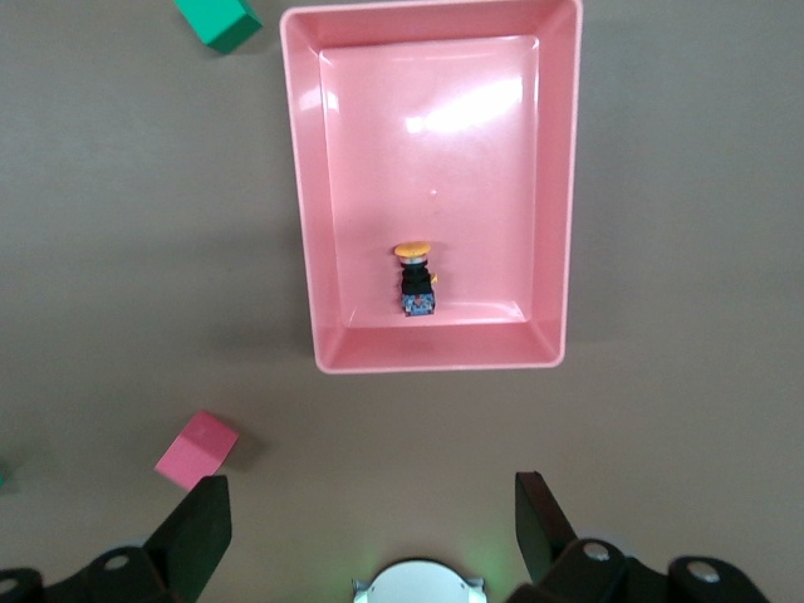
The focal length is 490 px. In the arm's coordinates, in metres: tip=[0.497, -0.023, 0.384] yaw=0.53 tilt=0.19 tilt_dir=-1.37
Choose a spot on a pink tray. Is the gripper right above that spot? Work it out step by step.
Pink tray: pixel (434, 107)
Going straight down, the gripper lands at: (413, 257)
Offset right in the image ≈ 0.022 m
Offset up in the image ≈ 0.152 m
Image right, in the arm's axes = (cos(yaw), sin(yaw)) = (cos(0.53), sin(0.53)) = (0.863, 0.506)
Image up, in the arm's axes = (-sin(yaw), cos(yaw)) = (-0.506, 0.863)
Move = offset right × image right + offset up × image up = 0.022 × (0.863, 0.506) + 0.152 × (-0.506, 0.863) = (-0.058, 0.142) m
New position = tip + move = (0.497, -0.023) + (-0.058, 0.142) = (0.439, 0.119) m
Length of the move = √((-0.058)² + 0.142²) = 0.153 m
Lined up (within 0.02 m)? 0.153 ≥ 0.02, so no
